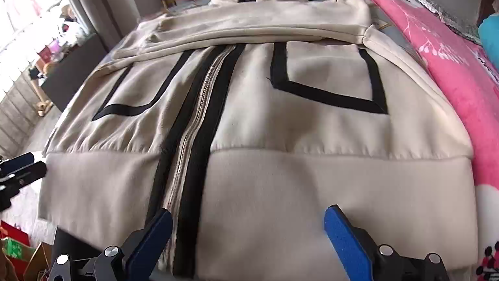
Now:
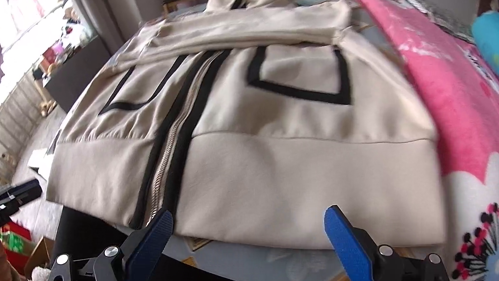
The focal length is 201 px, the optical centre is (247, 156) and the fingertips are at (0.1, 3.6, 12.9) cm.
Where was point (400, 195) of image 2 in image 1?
[443, 221]
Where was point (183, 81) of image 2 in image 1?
[192, 81]
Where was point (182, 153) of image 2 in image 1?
[197, 173]
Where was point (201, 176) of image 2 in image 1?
[226, 206]
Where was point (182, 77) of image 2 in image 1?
[190, 76]
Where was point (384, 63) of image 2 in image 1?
[414, 66]
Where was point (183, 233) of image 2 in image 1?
[207, 277]
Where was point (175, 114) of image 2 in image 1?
[185, 122]
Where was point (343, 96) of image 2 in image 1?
[377, 104]
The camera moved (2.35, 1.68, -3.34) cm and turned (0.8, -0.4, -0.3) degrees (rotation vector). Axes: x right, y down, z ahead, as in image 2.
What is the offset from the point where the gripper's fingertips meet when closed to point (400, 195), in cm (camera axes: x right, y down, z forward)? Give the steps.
Same point in image 1: (443, 221)
Lens distortion: too large to triangulate
Depth by eye ≈ 11.5 cm
Right of the camera ≈ 11.4 cm
Down from the camera ≈ 2.9 cm
From the fingertips = (right, down, depth) − fingertips = (11.4, 2.9, 11.5) − (0.1, 3.6, 12.9) = (11.3, -0.7, -1.4) cm
Between the fingers? no
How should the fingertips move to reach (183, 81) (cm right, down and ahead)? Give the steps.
Same point in image 1: (192, 81)
Lens distortion: too large to triangulate
Depth by eye ≈ 22.8 cm
Right of the camera ≈ -7.9 cm
Down from the camera ≈ -9.3 cm
From the fingertips = (right, down, depth) − fingertips = (-7.9, -9.3, 22.8) − (0.1, 3.6, 12.9) = (-8.0, -12.9, 9.9) cm
Between the fingers? no
